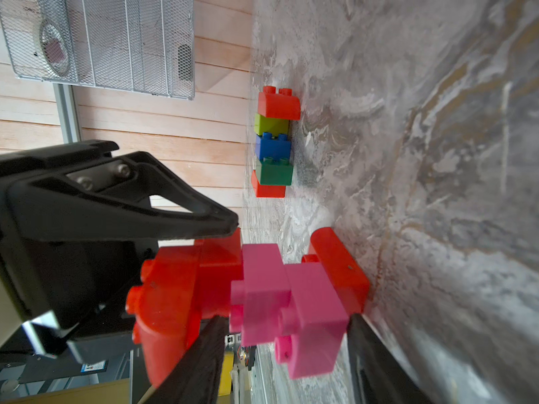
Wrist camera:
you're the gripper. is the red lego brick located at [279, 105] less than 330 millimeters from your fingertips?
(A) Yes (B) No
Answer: A
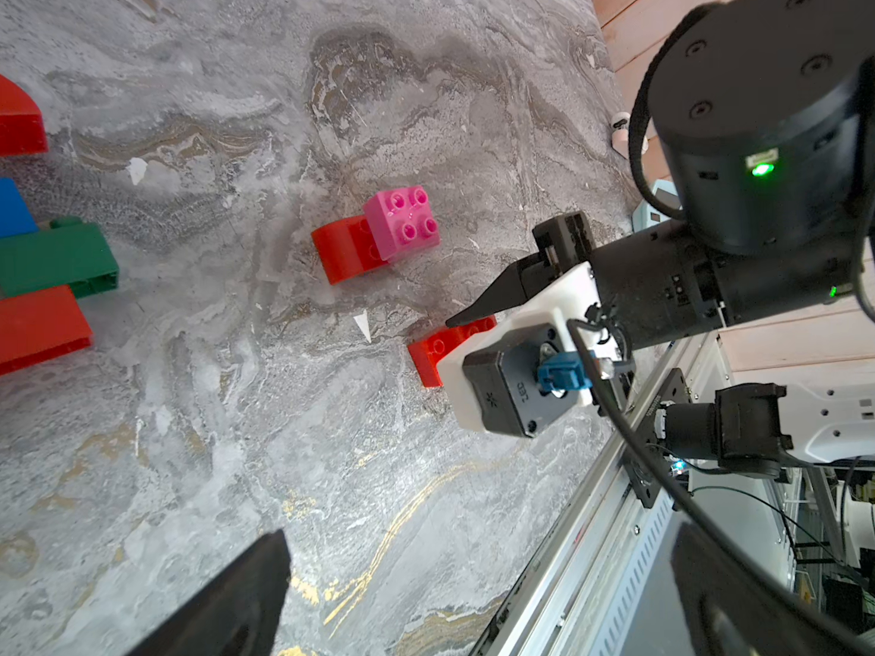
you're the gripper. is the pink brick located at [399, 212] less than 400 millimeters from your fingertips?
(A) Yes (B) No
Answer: A
